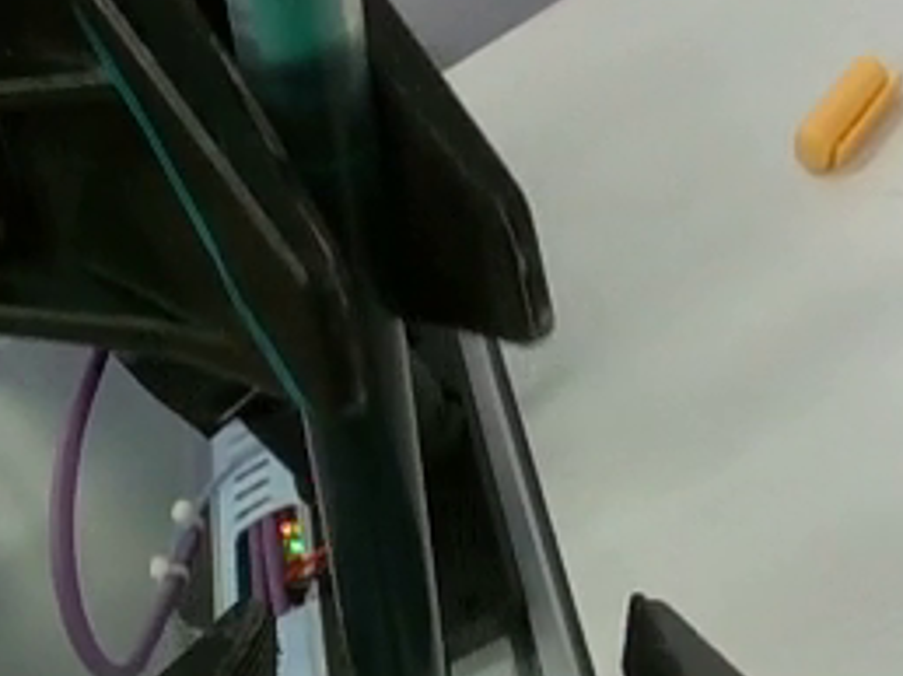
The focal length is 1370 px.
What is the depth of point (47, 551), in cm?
60.3
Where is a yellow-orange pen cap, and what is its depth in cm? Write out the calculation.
Pixel: (834, 131)
Edge pixels: (802, 166), (886, 67)
Size in pixels = sqrt((886 - 802)^2 + (166 - 67)^2) = 130 px
True size ≈ 4.6 cm
Distance = focal length * true size / size in pixels = 1370 * 4.6 / 130 = 48.5 cm
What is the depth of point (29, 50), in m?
0.138
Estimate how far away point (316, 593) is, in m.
0.488
